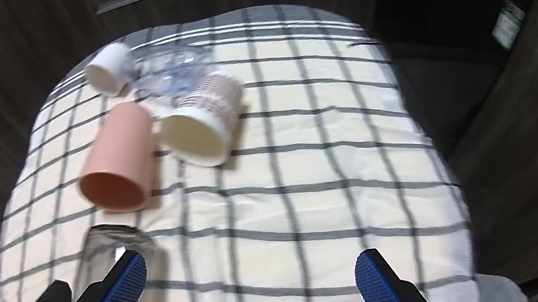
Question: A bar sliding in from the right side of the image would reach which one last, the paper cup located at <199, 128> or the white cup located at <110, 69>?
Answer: The white cup

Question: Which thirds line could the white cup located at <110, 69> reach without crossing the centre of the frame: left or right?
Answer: Left

